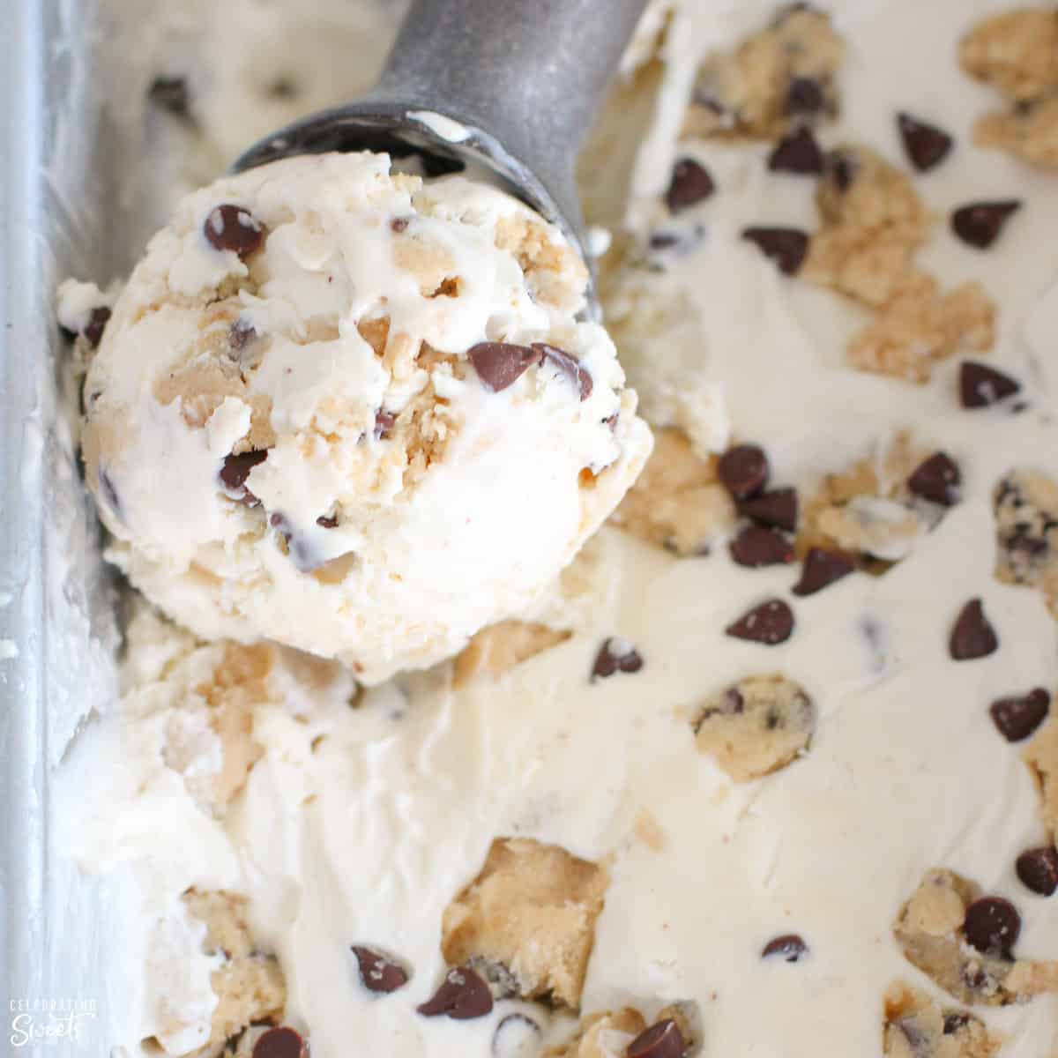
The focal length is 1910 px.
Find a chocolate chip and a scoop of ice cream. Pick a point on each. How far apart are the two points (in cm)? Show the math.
Chocolate chip: pixel (459, 996), depth ≈ 19.8 cm
Scoop of ice cream: pixel (353, 412), depth ≈ 17.9 cm
Difference in the image plane ≈ 6.0 cm
Depth difference = 19.8 - 17.9 = 1.9 cm
Total distance = sqrt(difference in the image plane^2 + depth difference^2) = sqrt(6.0^2 + 1.9^2) = 6.3 cm
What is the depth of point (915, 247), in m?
0.231
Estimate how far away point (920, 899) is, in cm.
20.1
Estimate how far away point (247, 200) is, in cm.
19.1
